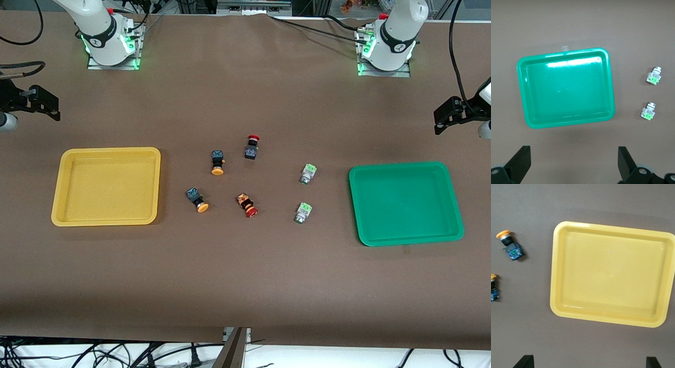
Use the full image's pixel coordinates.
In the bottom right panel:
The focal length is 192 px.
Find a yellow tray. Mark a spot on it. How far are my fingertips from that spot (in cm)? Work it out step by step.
Where the fingertips would meet: at (592, 361), depth ≈ 16.4 cm
Yellow tray: at (613, 273), depth ≈ 55.4 cm
Ahead = object depth - fingertip depth = 55.4 - 16.4 = 39.0 cm
Right of the fingertips ≈ 3.6 cm
Down from the fingertips ≈ -11.3 cm
Straight-line distance = sqrt(ahead^2 + right^2 + down^2) = sqrt(39.0^2 + 3.6^2 + (-11.3)^2) = 40.8 cm
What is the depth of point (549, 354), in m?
0.624
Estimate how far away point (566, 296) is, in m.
0.576
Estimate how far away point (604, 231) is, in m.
0.512
